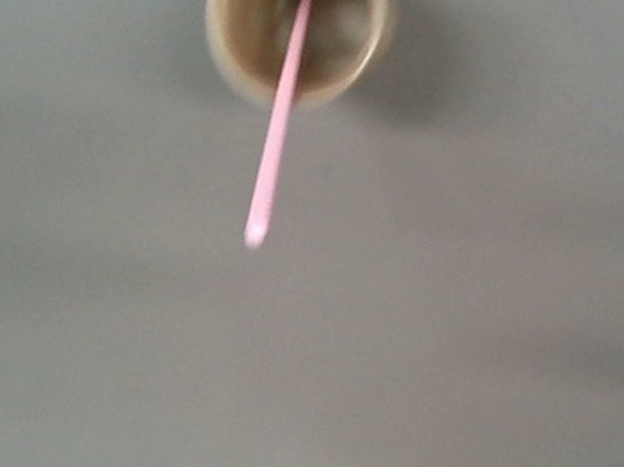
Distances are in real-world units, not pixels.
The spot at pixel (x=136, y=403) lies at a distance from the spot at pixel (x=268, y=79) of about 32 centimeters.
Between the spot at pixel (x=11, y=184) and the spot at pixel (x=268, y=79), the nearer to the camera turns out to be the spot at pixel (x=268, y=79).
The real-world distance between the spot at pixel (x=95, y=104) and the spot at pixel (x=11, y=184) is approximately 9 centimeters.
The distance between the lens and the spot at pixel (x=136, y=18) is 48 centimeters.
The camera is separated from the spot at pixel (x=95, y=104) by 50 centimeters.
